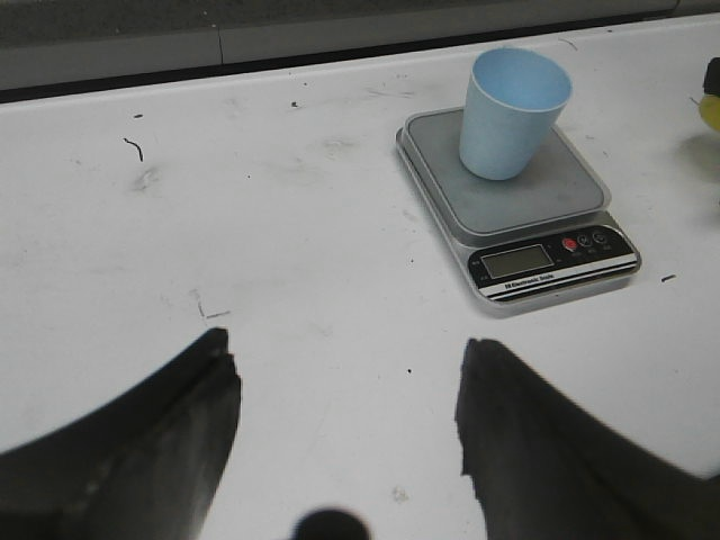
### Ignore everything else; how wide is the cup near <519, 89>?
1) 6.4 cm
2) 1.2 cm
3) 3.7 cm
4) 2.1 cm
1

